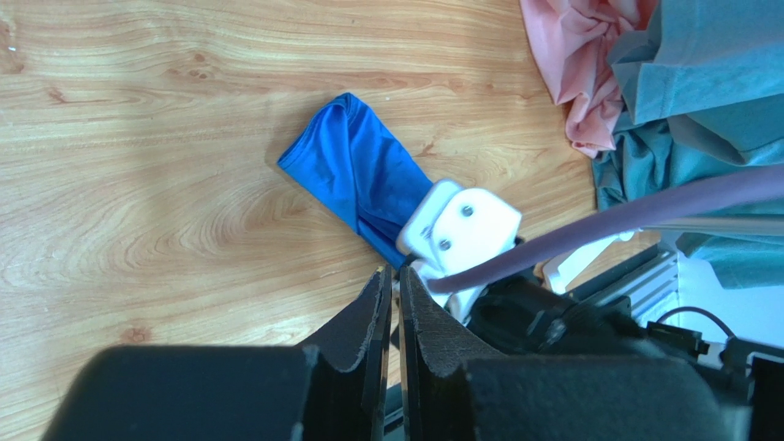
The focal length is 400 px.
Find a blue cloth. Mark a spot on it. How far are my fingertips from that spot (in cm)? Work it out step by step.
Where the fingertips would meet: pixel (395, 275), depth ≈ 14.9 cm
Blue cloth: pixel (346, 160), depth ≈ 30.1 cm
Forward = object depth − fingertip depth = 30.1 − 14.9 = 15.2 cm
Right of the fingertips ≈ -3.7 cm
Down from the fingertips ≈ -6.7 cm
Total distance = √(forward² + right² + down²) = √(15.2² + (-3.7)² + (-6.7)²) = 17.0 cm
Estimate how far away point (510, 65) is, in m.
0.429
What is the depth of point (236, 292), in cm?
27.4
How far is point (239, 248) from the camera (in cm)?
27.3
